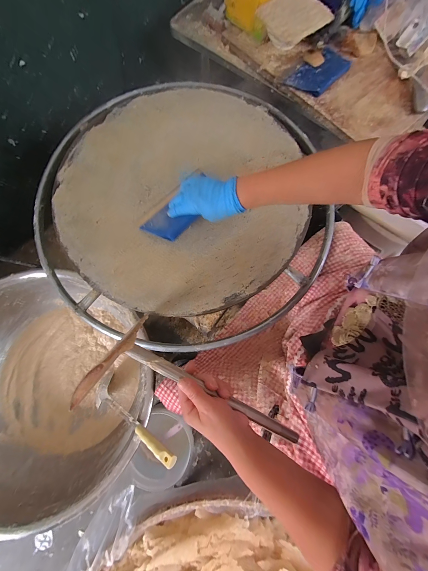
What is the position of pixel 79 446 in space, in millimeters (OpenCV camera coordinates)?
(-396, 473, 679)

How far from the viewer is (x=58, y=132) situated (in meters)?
0.858

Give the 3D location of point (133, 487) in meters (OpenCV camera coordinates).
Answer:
(-0.181, 0.452, 0.518)

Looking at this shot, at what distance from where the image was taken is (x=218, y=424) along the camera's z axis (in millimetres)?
295

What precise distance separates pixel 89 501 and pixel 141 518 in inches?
4.92

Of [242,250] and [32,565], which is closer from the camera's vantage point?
[242,250]

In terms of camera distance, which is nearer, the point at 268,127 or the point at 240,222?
the point at 240,222

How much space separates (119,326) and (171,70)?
1.063 meters

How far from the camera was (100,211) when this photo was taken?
52.0cm

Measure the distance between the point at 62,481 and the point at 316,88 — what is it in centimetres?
122.5

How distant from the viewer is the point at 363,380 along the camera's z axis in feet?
0.639

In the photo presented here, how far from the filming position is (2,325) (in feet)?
2.345

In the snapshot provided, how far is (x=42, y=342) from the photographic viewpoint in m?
0.775

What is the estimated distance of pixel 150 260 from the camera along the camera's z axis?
492mm

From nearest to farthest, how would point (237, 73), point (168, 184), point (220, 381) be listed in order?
point (220, 381) → point (168, 184) → point (237, 73)

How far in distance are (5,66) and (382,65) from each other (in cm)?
104.6

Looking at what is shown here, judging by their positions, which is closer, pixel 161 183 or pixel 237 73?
pixel 161 183

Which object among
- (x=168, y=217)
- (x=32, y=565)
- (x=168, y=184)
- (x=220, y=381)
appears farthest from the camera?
(x=32, y=565)

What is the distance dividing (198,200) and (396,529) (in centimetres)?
44.7

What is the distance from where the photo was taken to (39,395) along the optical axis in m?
0.732

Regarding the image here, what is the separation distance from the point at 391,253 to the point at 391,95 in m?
0.470

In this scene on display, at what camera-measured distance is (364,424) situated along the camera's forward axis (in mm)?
199

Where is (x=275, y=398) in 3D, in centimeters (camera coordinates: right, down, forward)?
(12.4, 22.7, 46.5)
